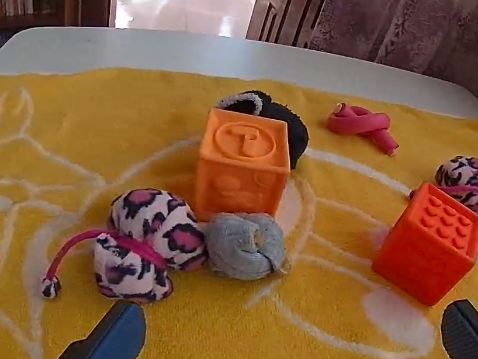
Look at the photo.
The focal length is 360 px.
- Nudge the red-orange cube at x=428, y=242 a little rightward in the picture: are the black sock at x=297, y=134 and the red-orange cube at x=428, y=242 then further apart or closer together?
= further apart
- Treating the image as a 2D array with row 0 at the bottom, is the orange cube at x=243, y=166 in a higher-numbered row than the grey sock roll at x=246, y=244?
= yes
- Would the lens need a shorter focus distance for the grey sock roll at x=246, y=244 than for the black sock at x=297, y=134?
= yes
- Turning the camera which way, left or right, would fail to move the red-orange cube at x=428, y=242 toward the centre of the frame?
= left
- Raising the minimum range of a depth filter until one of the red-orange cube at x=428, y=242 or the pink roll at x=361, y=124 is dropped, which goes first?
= the red-orange cube
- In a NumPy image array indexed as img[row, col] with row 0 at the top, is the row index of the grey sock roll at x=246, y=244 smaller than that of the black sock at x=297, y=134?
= no
